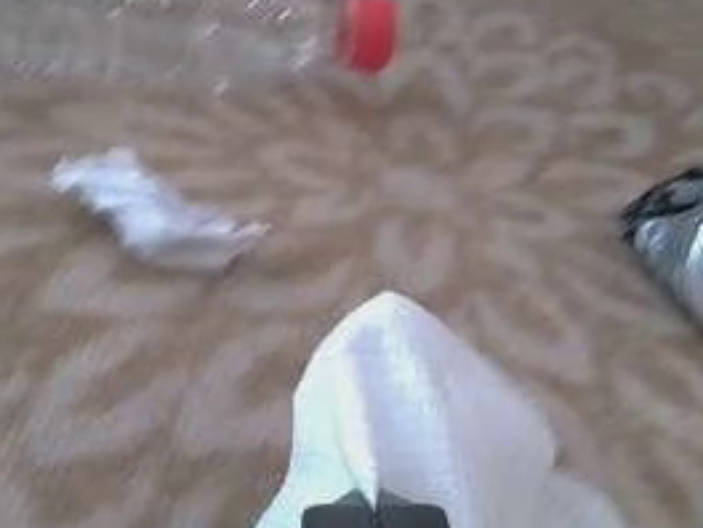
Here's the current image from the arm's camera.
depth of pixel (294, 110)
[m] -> 0.44 m.
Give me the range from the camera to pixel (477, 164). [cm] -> 44 cm.
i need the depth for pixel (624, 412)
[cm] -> 32 cm.
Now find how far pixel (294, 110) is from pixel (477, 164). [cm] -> 8 cm.
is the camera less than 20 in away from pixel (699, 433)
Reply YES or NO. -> YES.
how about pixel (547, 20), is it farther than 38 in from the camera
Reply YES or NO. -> NO.
